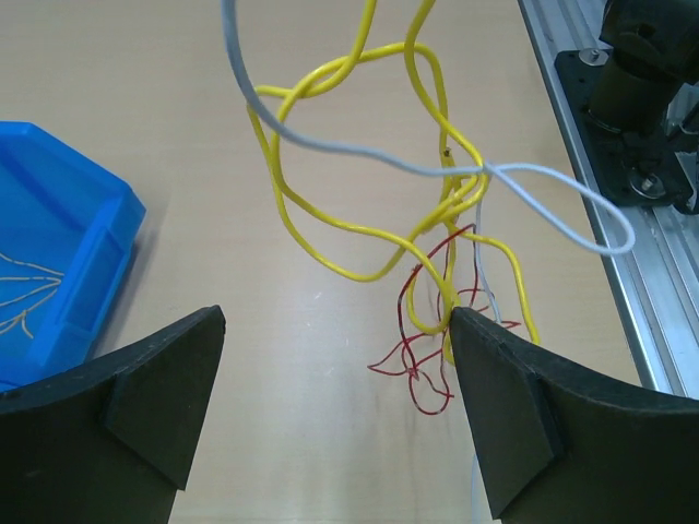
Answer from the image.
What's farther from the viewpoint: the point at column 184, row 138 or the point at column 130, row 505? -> The point at column 184, row 138
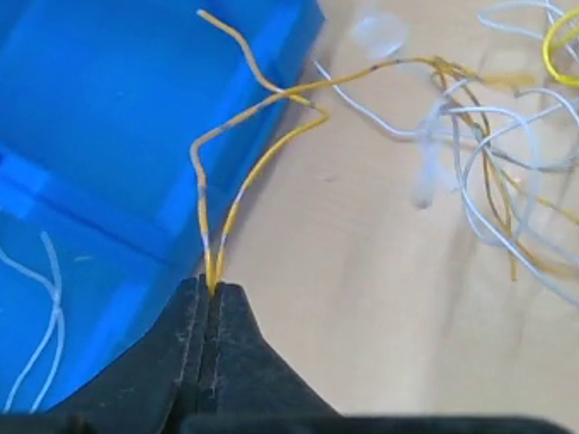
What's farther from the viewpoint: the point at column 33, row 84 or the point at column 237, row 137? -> The point at column 33, row 84
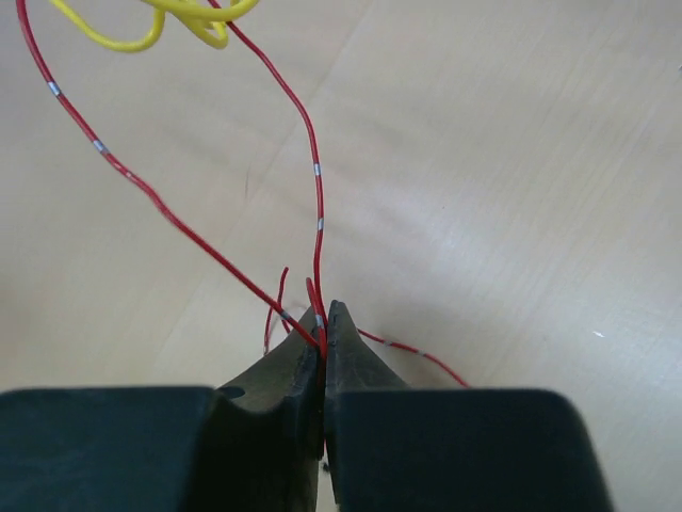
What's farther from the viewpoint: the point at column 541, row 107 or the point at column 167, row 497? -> The point at column 541, row 107
